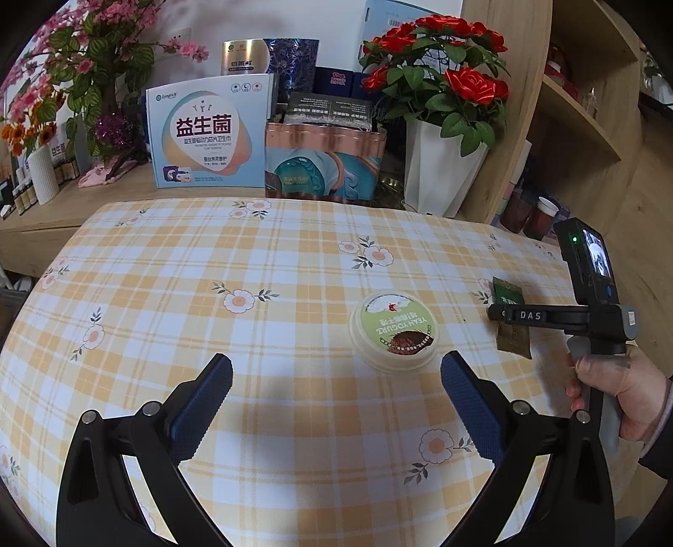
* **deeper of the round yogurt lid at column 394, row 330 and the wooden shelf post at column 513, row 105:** The wooden shelf post
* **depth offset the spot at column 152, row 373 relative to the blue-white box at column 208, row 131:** -23 cm
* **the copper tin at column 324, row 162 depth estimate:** 39 cm
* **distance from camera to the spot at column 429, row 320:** 23 cm
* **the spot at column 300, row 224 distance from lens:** 35 cm
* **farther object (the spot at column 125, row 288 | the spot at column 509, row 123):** The spot at column 509, row 123
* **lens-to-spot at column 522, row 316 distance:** 20 cm
